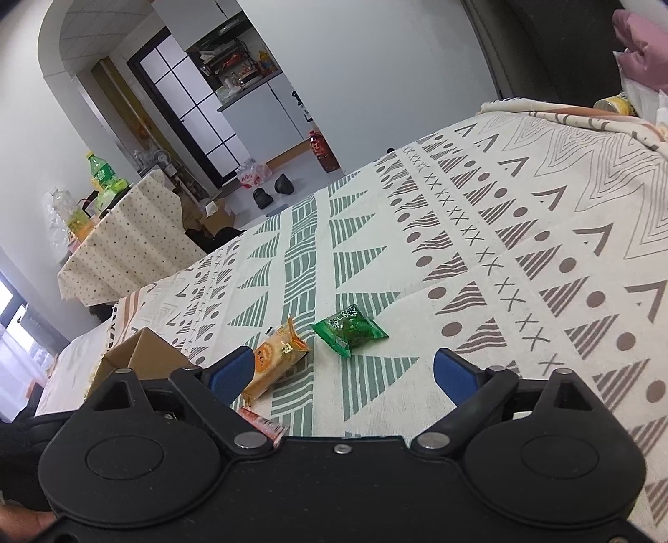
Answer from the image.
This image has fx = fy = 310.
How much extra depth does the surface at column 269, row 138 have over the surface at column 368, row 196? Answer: 79.5 inches
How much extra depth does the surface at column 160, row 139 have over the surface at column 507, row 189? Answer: 93.6 inches
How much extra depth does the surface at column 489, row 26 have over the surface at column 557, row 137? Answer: 3.7 inches
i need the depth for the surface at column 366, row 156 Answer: 59.6 inches
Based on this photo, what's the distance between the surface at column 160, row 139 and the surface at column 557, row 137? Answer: 138.5 inches
